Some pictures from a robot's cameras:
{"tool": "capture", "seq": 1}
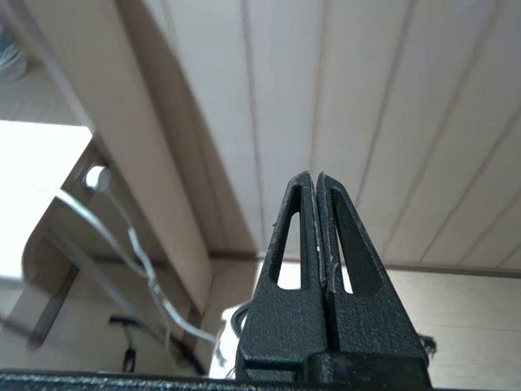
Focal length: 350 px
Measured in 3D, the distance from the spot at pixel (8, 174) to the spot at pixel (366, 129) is 0.615 metres.
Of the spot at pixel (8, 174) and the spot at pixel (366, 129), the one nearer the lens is the spot at pixel (8, 174).
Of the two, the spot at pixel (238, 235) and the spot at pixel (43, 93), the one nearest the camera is the spot at pixel (43, 93).
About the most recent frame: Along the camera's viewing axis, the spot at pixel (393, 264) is 1.210 metres out.
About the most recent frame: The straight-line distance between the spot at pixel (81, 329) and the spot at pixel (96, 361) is 0.138 metres.
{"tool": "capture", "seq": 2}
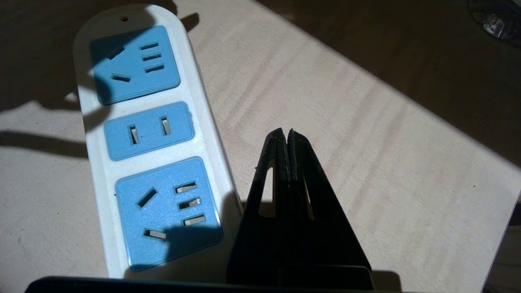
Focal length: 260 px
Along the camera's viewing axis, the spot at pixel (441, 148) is 0.162 metres out.
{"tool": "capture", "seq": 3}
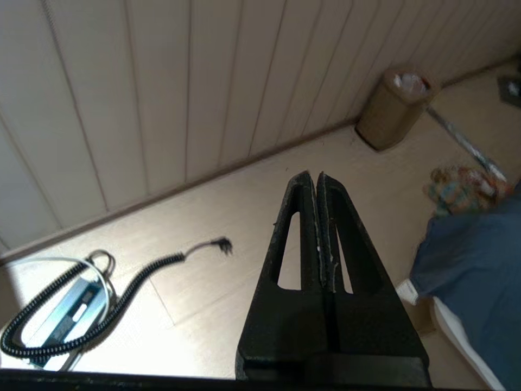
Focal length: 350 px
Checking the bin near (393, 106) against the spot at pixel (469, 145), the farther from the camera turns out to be the spot at pixel (469, 145).
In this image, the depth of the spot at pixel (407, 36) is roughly 1.203 metres.
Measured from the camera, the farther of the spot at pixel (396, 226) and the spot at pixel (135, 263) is the spot at pixel (396, 226).
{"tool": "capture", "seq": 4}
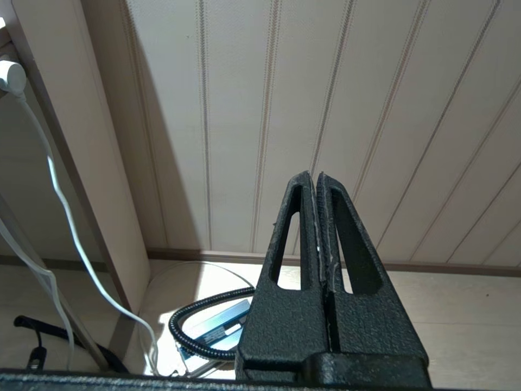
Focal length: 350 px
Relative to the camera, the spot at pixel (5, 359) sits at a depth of 1.042 metres.
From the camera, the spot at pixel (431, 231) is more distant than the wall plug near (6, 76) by 0.591 metres.
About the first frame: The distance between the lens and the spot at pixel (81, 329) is 1.294 metres.
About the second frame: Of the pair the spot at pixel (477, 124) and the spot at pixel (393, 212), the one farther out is the spot at pixel (477, 124).
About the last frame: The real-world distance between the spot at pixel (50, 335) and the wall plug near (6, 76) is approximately 0.876 metres.
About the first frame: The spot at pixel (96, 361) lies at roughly 1.221 metres from the camera.
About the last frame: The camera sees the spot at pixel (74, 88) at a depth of 0.592 metres.
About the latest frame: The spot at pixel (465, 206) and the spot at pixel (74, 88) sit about 0.955 metres from each other.
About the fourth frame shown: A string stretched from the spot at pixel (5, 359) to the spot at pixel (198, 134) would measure 0.863 metres.
